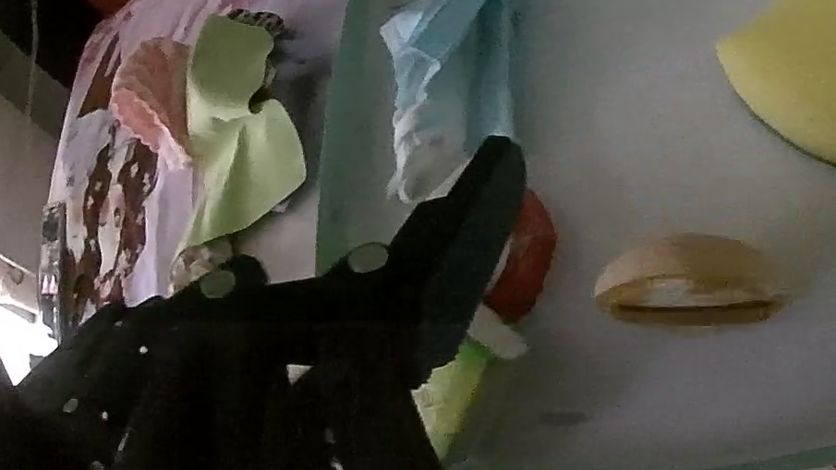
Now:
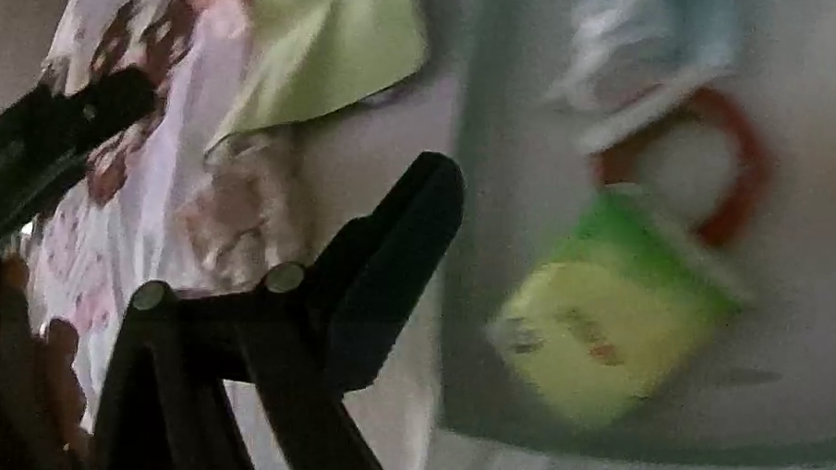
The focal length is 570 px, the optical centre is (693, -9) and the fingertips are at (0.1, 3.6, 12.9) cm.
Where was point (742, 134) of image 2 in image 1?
[530, 207]
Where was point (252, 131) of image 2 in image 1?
[198, 246]
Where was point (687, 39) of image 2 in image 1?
[474, 131]
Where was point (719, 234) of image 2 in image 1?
[506, 297]
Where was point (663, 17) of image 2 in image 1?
[451, 116]
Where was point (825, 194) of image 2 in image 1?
[604, 252]
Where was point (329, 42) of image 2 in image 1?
[242, 166]
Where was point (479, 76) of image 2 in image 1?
[332, 186]
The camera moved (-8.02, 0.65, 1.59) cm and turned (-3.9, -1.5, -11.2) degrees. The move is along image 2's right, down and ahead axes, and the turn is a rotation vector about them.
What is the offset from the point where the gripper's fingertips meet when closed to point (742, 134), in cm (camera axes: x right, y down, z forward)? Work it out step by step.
Same point in image 1: (530, 207)
Lens distortion: too large to triangulate
Depth by eye: about 16.4 cm
Right of the camera = (x - centre x) * depth / focal length = (742 - 693) * 16.4 / 570 = 1.4 cm
Down from the camera = (y - centre y) * depth / focal length = (134 - (-9)) * 16.4 / 570 = 4.1 cm
From the fingertips = (right, down, depth) - fingertips = (1.4, 4.1, 16.4) - (0.1, 3.6, 12.9) = (1.3, 0.5, 3.5) cm
If I closed now, would that point be between the fingertips? no
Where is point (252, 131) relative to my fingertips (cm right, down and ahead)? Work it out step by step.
Same point in image 1: (198, 246)
Lens distortion: too large to triangulate
Depth by eye: about 18.4 cm
Right of the camera: about -18.8 cm
Down from the camera: about 6.0 cm
From the fingertips = (right, down, depth) - fingertips = (-18.8, 6.0, 18.4) - (0.1, 3.6, 12.9) = (-18.9, 2.4, 5.5) cm
If I closed now, would that point be between the fingertips? no
